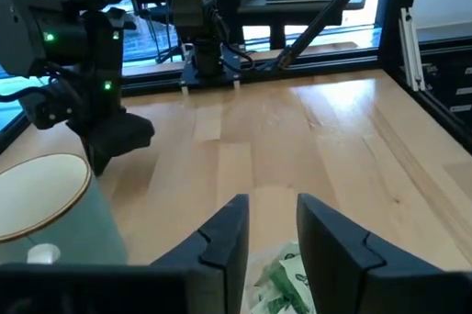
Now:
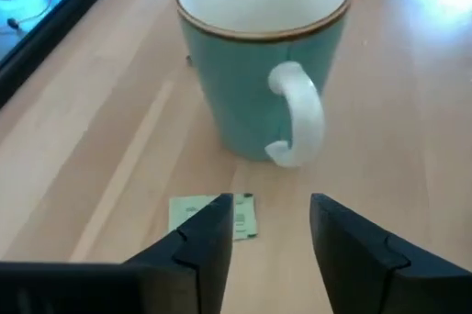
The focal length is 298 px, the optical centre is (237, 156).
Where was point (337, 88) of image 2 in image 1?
[157, 224]
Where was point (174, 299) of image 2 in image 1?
on the gripper
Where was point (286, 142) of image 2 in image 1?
hidden
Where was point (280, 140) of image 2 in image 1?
hidden
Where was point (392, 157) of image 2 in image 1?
hidden
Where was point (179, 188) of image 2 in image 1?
out of view
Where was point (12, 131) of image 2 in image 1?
out of view
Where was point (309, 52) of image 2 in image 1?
[51, 235]
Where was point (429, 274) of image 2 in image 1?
on the gripper
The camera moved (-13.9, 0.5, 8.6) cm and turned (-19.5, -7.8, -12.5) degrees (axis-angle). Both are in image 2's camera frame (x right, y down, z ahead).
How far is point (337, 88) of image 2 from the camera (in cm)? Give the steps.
Match in image 1: (157, 224)
Lens distortion: small
With the camera's turn undone = (157, 224) rotated by (19.5, 7.8, 12.5) degrees = (198, 108)
Disparity in x = 198 − 337 = -139 px
Pixels from centre = 198 − 237 = -39 px
Depth = (focal length × move right − pixels from centre × move ahead) ÷ disparity = (298 × (-13.9) − (-39) × 8.6) ÷ (-139) = (-4142.2 − (-335.4)) ÷ (-139) = -3806.8 ÷ (-139) = 27.4 cm
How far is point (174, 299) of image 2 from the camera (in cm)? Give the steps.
Match in image 1: it moves with the camera, so can't triangulate
Depth ≈ 4.6 cm
